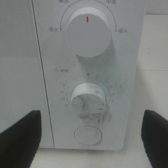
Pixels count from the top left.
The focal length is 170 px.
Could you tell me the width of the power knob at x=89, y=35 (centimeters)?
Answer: 3.5
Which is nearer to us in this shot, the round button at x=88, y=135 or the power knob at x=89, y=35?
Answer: power knob
